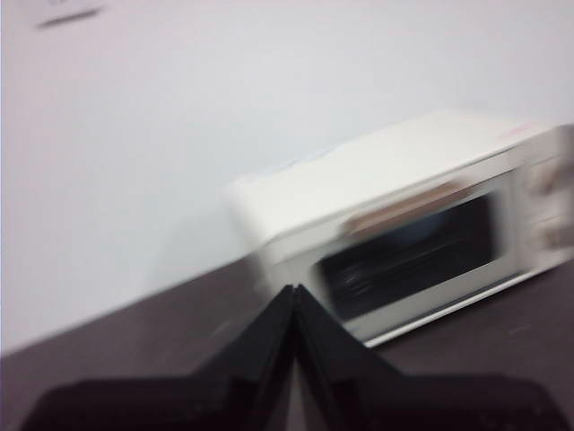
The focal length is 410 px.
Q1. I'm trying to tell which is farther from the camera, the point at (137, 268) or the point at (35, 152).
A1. the point at (137, 268)

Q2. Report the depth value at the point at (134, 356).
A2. 0.594m

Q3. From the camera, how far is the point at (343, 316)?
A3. 0.438m

